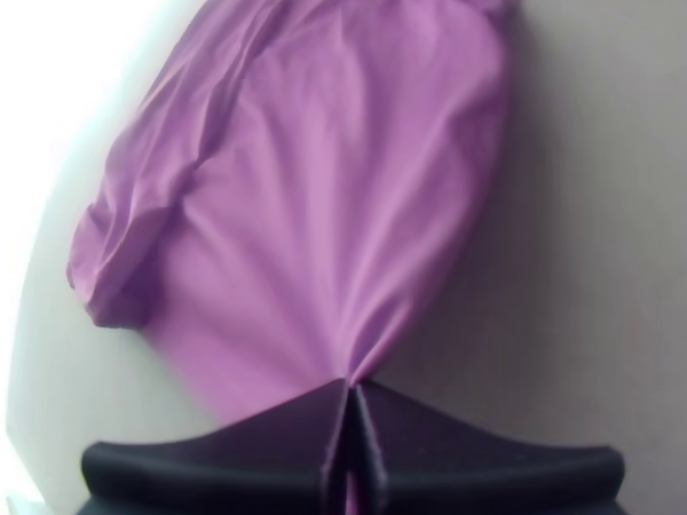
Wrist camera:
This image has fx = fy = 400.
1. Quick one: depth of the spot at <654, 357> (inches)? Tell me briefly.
The range from the camera to the spot at <654, 357> is 5 in.
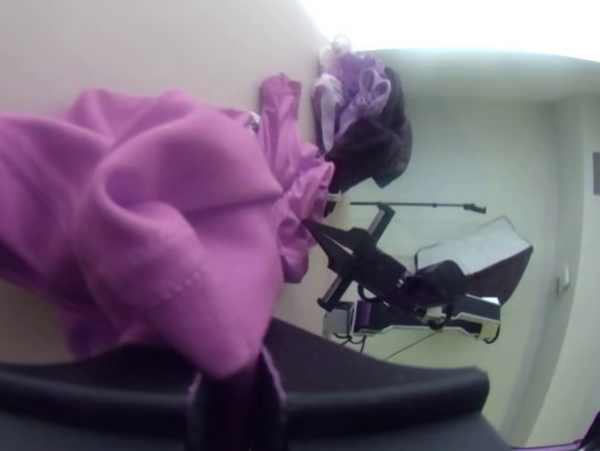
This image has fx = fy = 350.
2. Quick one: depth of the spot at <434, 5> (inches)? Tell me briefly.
The range from the camera to the spot at <434, 5> is 33 in.
